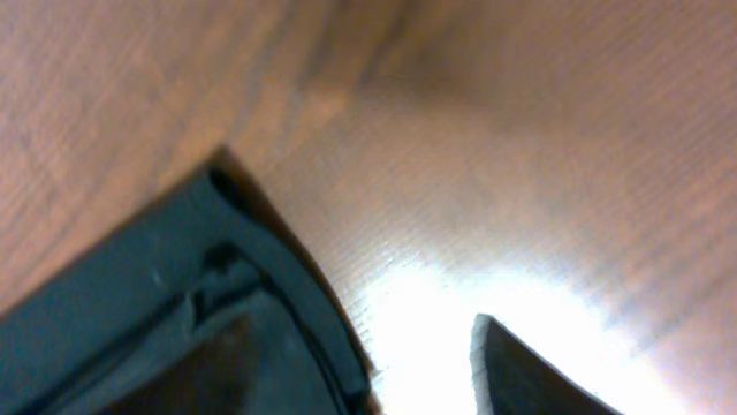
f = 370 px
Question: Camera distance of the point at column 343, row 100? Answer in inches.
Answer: 6.4 in

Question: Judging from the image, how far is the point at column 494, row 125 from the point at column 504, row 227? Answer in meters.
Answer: 0.044 m

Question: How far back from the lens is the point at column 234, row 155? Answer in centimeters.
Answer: 18.1 cm

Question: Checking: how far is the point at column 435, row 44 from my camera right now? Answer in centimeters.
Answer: 14.9 cm

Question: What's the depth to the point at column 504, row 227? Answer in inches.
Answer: 6.3 in

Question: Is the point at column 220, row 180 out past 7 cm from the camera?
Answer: yes

